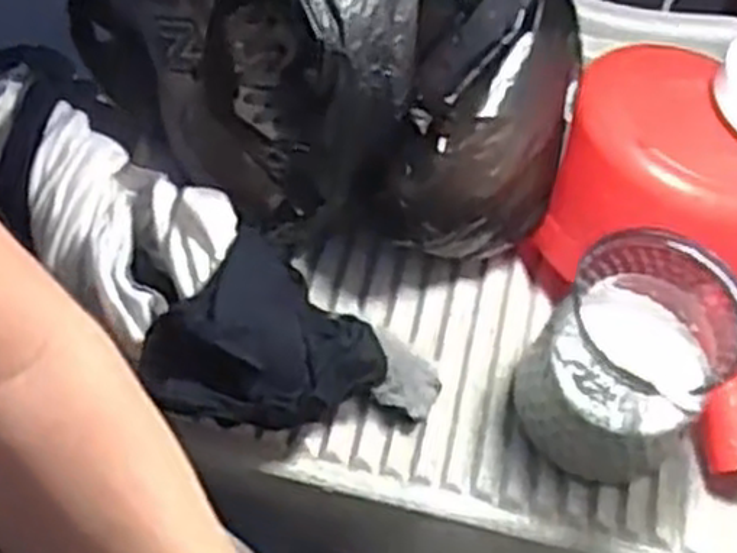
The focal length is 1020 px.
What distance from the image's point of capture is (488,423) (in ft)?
2.067

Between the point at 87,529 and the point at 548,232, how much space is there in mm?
363

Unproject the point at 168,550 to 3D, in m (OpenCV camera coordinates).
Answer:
(-0.081, 0.112, 0.418)

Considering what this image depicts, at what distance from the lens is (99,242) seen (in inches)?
22.54

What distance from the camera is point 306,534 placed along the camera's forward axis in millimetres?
638

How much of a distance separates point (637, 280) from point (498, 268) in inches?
4.22

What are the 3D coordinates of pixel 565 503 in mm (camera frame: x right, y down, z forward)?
(119, 136, 608)

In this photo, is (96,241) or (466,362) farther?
(466,362)

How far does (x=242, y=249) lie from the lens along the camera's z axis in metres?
0.569

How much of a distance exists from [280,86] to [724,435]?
352 mm

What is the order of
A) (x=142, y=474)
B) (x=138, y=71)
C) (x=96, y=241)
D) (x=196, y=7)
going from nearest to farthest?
(x=142, y=474) < (x=96, y=241) < (x=196, y=7) < (x=138, y=71)

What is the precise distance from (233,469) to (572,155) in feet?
0.928

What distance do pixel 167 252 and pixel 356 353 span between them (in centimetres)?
12.0

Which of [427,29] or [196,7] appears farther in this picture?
[196,7]

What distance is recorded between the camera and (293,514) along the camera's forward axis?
0.623 m

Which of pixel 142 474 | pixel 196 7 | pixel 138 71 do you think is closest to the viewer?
pixel 142 474

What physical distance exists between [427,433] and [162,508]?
9.18 inches

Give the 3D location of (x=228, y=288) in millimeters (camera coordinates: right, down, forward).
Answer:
(-75, 7, 549)

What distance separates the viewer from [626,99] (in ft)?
2.055

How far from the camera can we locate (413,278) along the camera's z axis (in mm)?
666

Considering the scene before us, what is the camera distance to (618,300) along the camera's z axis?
61.7 cm

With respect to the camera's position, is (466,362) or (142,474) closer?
(142,474)

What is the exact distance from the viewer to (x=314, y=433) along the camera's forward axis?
0.609 metres
